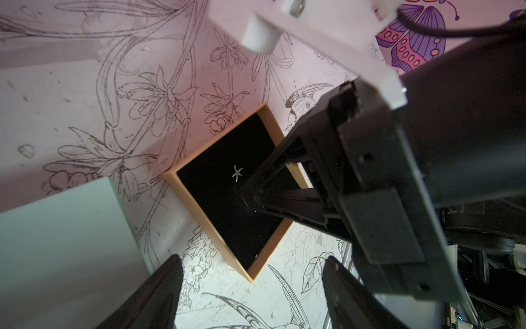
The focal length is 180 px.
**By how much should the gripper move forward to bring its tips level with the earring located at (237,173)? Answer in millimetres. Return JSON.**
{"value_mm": 67}

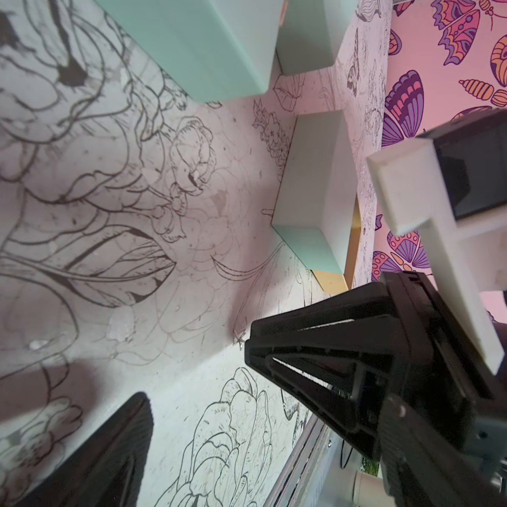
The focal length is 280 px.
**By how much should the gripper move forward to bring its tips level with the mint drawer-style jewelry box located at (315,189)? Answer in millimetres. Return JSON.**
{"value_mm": 132}

